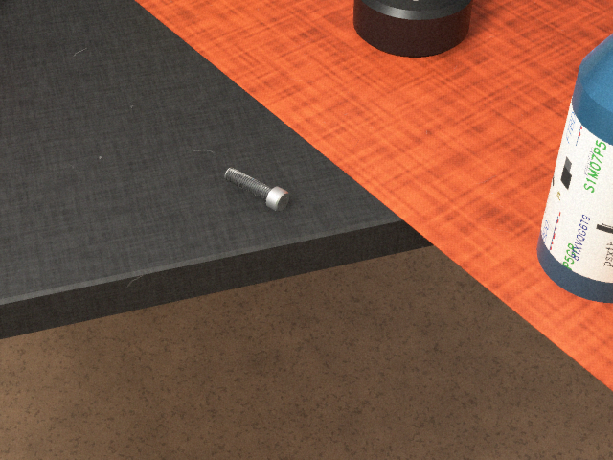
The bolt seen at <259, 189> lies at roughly 0.547 meters from the camera.
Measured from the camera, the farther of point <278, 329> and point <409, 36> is point <278, 329>.
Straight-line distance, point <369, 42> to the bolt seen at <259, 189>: 0.161 meters.
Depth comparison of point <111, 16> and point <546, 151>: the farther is point <111, 16>.
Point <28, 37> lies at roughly 0.665 meters from the camera.
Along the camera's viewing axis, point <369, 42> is 0.654 meters out.
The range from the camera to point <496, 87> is 0.629 meters.
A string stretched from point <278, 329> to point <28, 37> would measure 0.874 meters.
